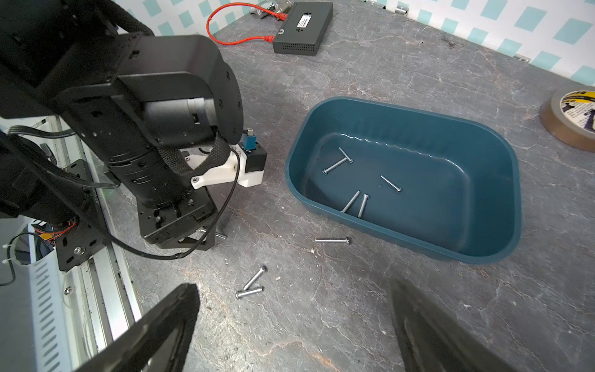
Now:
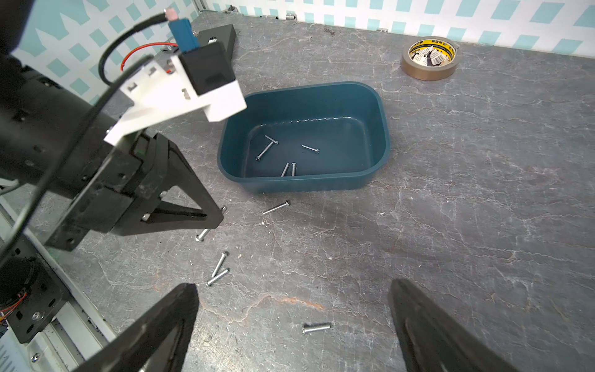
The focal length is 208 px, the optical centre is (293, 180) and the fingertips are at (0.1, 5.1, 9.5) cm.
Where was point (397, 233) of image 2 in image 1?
[482, 342]
